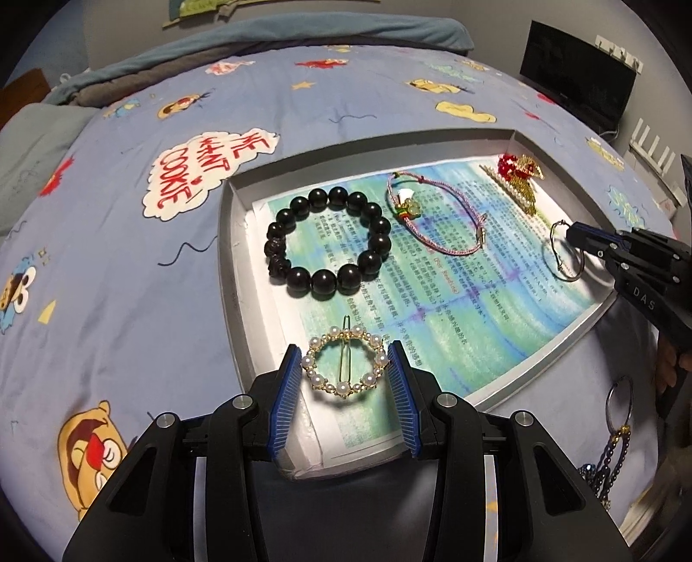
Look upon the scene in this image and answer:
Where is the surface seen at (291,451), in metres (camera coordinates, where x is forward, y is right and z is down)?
(0.094, -0.023, 0.069)

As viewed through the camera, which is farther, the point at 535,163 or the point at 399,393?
the point at 535,163

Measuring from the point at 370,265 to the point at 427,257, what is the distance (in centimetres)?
4.1

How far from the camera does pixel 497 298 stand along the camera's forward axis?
0.491 feet

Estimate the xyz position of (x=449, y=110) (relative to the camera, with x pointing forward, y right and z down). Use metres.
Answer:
(0.307, 0.151, -0.256)

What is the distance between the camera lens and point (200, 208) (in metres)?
0.188

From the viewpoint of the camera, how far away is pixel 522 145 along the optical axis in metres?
0.210

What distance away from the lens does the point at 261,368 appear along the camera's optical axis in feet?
0.382

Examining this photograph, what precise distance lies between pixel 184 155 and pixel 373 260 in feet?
0.824

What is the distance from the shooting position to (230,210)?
162 mm

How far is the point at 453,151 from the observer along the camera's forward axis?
0.708ft

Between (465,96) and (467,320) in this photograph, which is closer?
(467,320)

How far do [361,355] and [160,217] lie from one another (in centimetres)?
19.8

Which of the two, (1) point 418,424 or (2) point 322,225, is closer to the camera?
(1) point 418,424

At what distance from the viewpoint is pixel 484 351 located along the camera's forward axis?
132 mm

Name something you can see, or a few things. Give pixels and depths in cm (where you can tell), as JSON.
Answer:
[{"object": "black bead bracelet", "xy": [328, 248]}, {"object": "tray", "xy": [233, 276], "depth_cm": 13.5}, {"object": "pearl hair clip", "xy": [344, 367], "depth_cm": 13.0}]

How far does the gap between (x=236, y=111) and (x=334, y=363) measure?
37.2 cm

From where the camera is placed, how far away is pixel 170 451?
0.049 metres
